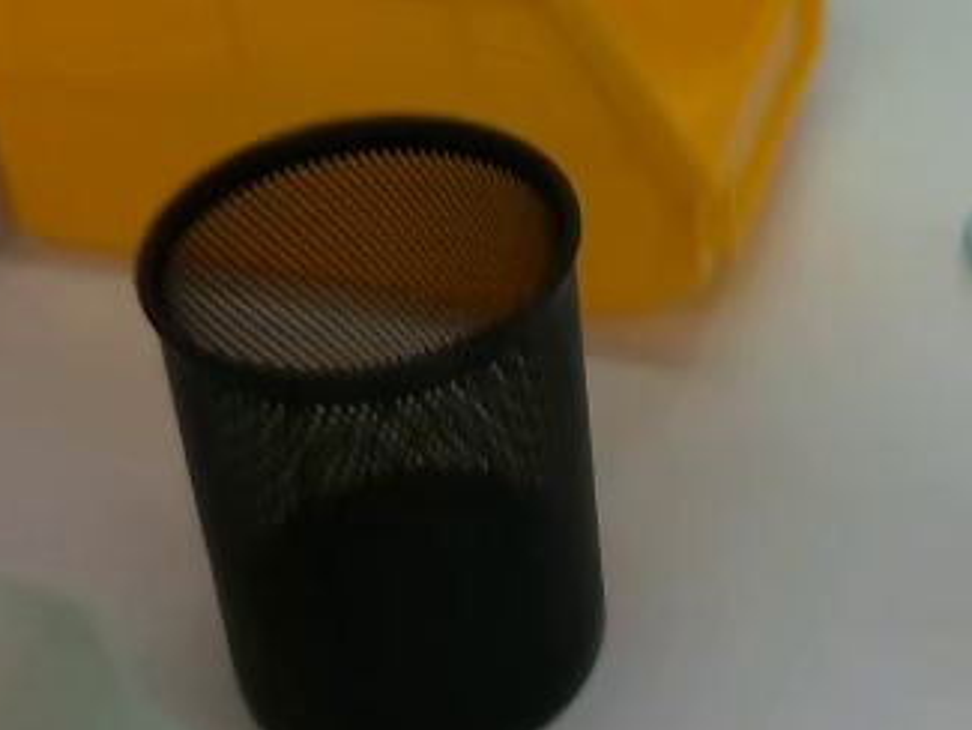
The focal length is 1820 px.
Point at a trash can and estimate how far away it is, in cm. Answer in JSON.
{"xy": [360, 288], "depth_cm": 38.7}
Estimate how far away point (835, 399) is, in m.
0.441
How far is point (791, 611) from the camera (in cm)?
38.4
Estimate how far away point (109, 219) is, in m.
0.506
